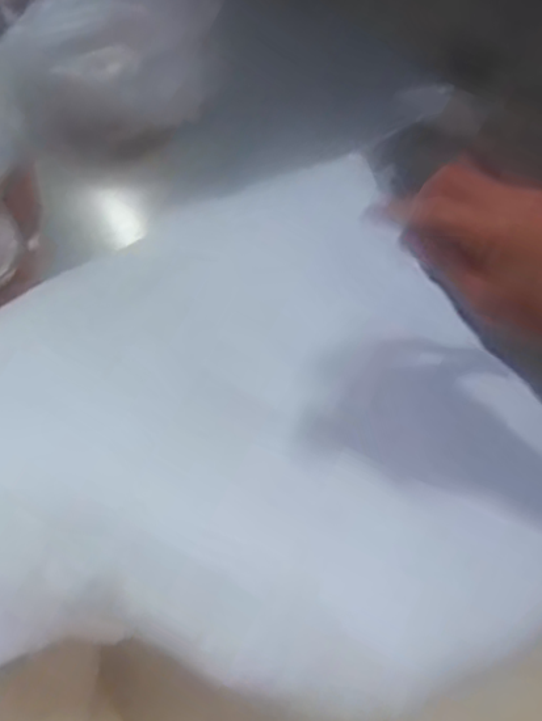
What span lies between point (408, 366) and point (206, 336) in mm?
188

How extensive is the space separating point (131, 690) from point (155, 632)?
0.06 metres

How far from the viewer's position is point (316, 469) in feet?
2.31

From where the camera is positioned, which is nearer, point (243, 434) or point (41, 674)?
point (41, 674)

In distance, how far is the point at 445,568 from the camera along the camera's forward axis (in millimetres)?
680

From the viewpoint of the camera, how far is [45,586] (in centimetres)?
68.6

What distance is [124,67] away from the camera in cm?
80.1

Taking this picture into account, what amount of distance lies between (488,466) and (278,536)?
18.5cm

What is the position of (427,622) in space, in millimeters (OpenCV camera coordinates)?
(126, 213, 675)

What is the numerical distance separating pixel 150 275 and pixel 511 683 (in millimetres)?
474

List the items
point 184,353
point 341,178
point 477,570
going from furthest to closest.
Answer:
point 341,178 > point 184,353 > point 477,570

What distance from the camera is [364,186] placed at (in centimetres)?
85.2

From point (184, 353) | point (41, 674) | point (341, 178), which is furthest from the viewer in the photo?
point (341, 178)

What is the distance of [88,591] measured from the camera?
688 millimetres

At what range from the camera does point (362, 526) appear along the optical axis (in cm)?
69.2

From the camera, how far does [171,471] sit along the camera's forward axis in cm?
72.6

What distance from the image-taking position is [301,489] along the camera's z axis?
706 millimetres

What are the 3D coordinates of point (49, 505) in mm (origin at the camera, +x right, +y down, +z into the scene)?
(-197, 129, 709)

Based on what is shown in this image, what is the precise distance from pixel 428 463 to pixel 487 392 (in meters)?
0.10

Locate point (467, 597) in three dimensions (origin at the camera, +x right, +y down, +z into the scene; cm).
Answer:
(15.9, 19.2, 67.5)

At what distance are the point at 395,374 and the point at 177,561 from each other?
0.25 meters

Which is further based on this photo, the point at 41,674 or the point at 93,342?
the point at 93,342

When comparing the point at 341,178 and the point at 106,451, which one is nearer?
the point at 106,451
